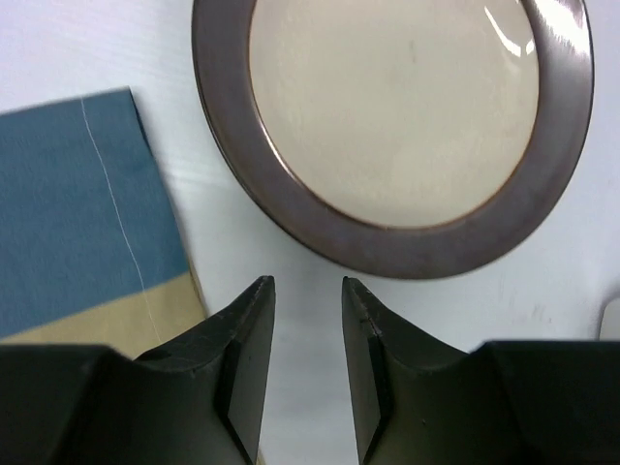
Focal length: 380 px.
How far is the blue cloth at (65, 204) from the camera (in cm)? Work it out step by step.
True size: about 9.8 cm
Edges: (37, 108), (95, 305)
Size in pixels = sqrt((95 - 37)^2 + (305 - 108)^2) = 205 px
Distance from the camera = focal length * true size / size in pixels = 380 * 9.8 / 205 = 18.2 cm
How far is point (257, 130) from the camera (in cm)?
18.8
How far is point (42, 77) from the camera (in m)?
0.179
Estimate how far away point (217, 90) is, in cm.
18.0
